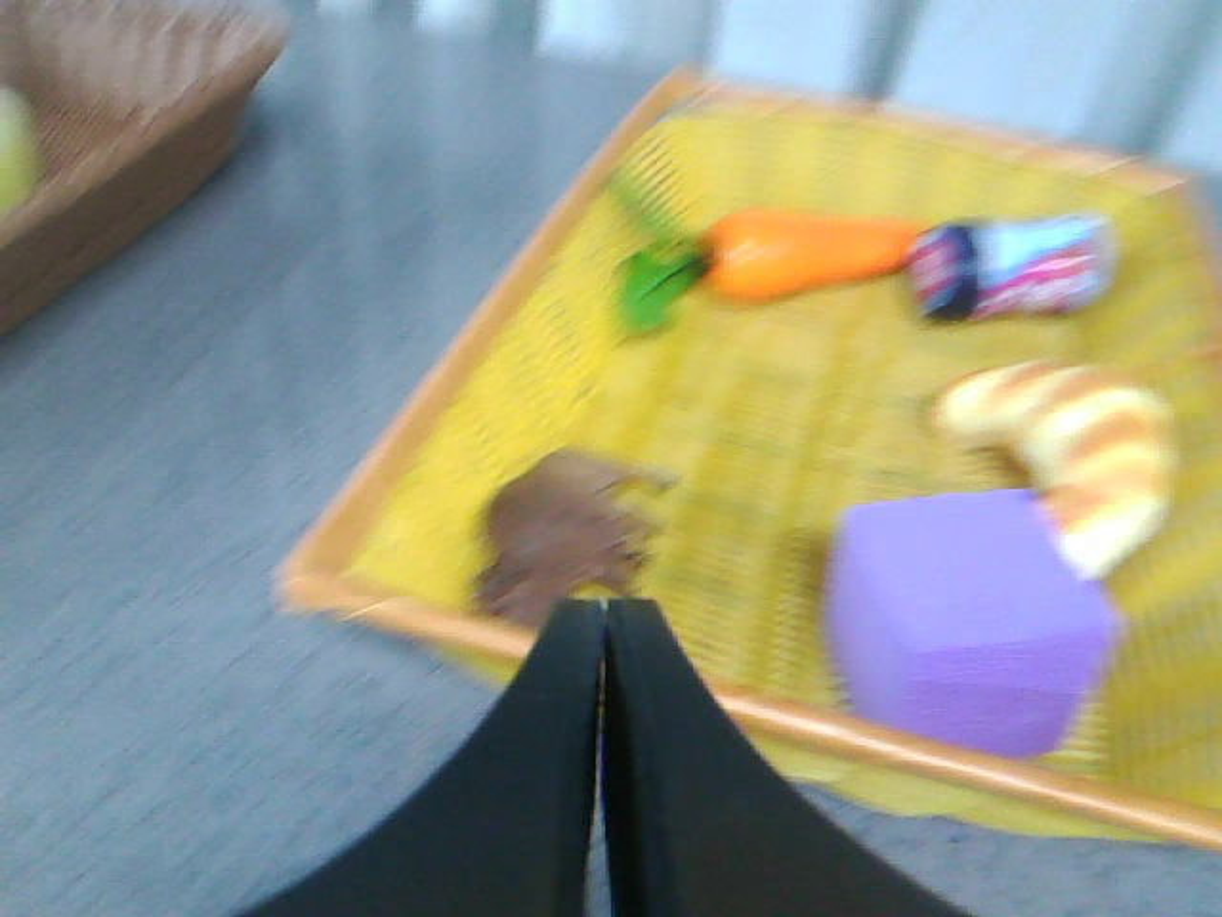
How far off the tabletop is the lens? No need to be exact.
Approximately 11 inches.
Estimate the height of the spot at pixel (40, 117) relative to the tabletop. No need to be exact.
Approximately 1 inch.
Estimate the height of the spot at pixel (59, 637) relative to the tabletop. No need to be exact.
Approximately 0 inches.
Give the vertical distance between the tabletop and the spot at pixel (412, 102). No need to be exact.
Approximately 0 inches.
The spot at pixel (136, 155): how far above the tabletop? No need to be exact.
Approximately 2 inches.
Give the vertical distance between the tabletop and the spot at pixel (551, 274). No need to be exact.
Approximately 2 inches.
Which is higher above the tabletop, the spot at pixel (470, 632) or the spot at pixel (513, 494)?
The spot at pixel (470, 632).
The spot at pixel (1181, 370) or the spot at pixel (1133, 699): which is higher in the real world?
The spot at pixel (1181, 370).
